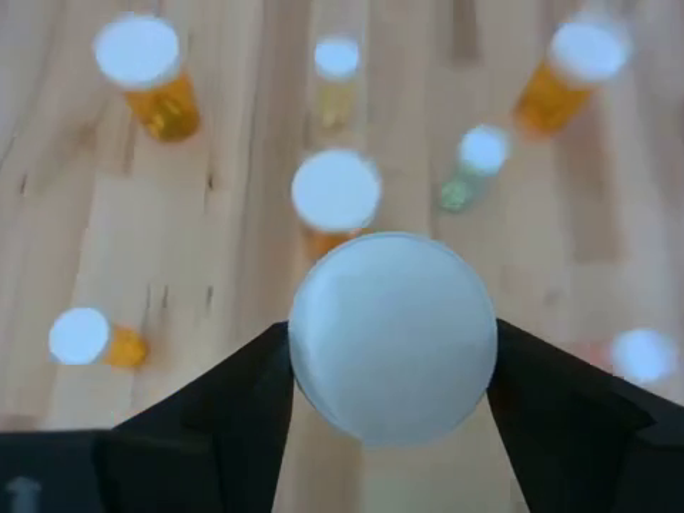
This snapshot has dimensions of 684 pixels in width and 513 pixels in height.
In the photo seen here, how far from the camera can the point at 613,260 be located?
1.034 ft

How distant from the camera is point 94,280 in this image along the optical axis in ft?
0.932

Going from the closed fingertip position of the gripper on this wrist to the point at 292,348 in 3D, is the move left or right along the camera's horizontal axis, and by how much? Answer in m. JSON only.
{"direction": "left", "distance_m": 0.021}

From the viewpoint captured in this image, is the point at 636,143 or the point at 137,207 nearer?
the point at 137,207

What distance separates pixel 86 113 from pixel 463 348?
32.2 cm

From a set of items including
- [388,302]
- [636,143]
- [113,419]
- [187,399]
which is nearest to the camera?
[187,399]

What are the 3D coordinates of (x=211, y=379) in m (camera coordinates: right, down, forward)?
(-0.021, 0.020, 0.075)

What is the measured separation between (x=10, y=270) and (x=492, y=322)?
0.299 m

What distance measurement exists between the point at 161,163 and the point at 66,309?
0.364ft

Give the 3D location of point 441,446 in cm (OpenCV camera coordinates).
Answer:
(5.8, 11.2, 26.9)

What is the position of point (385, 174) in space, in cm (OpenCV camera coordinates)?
(3.0, -5.7, 32.1)

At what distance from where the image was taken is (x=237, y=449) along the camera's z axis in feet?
0.219

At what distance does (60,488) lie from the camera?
3.6cm

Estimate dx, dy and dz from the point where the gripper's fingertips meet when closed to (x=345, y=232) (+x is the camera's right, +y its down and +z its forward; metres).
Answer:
(-0.009, -0.033, 0.134)

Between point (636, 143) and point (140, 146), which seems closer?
point (140, 146)

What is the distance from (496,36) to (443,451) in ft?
1.022

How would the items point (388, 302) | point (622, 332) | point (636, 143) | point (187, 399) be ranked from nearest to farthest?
1. point (187, 399)
2. point (388, 302)
3. point (622, 332)
4. point (636, 143)

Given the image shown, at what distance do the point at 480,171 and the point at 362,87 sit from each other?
129mm

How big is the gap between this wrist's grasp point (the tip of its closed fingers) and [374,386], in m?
0.013

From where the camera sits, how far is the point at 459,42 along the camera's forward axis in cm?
36.1

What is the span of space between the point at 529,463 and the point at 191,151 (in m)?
0.291

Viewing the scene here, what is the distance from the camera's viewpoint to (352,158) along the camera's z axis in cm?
25.1

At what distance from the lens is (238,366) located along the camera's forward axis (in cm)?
8.0

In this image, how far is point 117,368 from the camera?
0.877ft

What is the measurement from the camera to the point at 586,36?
28.5 cm

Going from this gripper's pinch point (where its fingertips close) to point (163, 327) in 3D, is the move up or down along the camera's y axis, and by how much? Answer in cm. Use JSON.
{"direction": "down", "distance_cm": 2.3}

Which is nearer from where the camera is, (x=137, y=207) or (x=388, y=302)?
(x=388, y=302)
